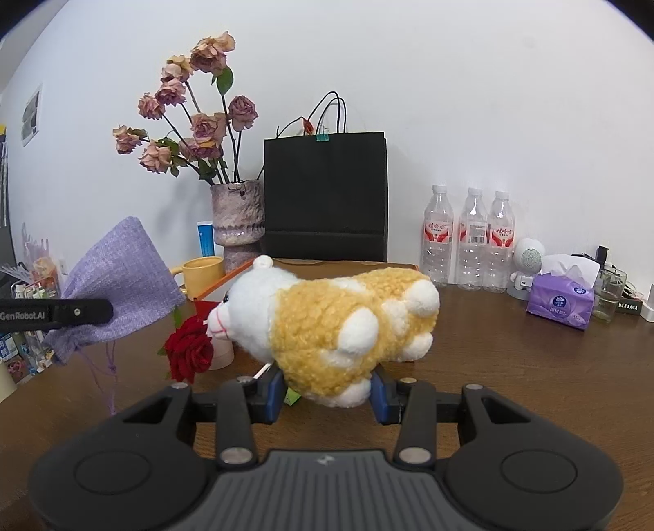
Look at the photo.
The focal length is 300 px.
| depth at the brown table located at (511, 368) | 35.6 cm |
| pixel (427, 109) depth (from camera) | 55.6 cm |
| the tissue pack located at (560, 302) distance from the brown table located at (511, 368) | 21.9 cm |
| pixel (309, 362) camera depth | 11.4 cm |
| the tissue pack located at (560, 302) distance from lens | 44.4 cm |
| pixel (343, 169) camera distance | 55.2 cm |
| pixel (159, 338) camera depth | 46.6 cm |
